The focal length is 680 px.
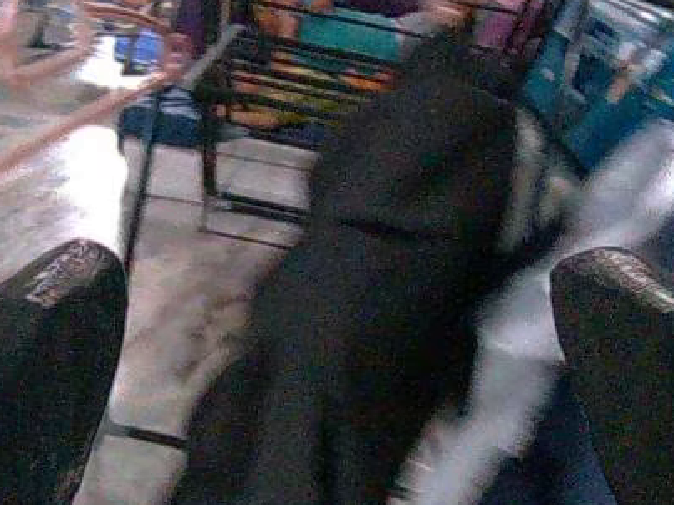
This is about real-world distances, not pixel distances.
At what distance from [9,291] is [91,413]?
0.022m

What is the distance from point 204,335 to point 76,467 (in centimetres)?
112.0

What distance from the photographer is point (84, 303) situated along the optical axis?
8.2 cm

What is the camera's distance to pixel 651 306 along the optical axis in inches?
3.20

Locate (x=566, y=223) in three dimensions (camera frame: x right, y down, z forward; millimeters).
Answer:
(129, -17, 390)

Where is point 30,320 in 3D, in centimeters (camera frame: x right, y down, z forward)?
(-3.3, 0.7, 7.1)

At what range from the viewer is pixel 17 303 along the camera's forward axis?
0.072 m

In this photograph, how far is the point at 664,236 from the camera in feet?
1.105

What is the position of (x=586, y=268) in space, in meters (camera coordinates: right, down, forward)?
(0.035, 0.002, 0.097)

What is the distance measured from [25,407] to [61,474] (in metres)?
0.014

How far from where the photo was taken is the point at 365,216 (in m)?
0.324

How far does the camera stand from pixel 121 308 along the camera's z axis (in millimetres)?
100

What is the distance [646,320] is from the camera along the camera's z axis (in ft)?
0.269

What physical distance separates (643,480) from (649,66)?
1011mm

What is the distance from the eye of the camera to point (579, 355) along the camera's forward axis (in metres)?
0.099

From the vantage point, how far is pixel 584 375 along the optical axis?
0.320 ft
